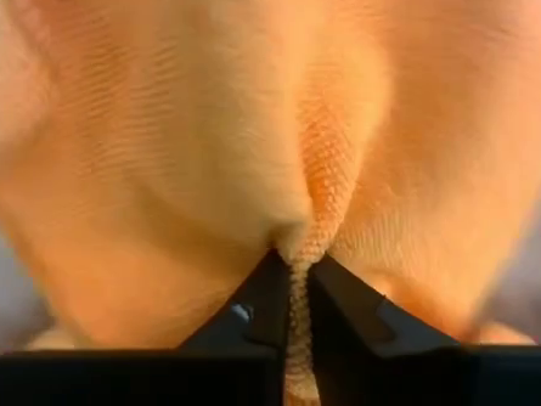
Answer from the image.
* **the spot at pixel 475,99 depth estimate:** 11 centimeters
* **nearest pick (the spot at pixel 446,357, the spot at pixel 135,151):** the spot at pixel 446,357
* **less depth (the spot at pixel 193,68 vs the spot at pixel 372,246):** the spot at pixel 193,68
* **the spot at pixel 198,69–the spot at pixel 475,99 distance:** 8 centimeters
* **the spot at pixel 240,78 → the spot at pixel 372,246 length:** 6 centimeters
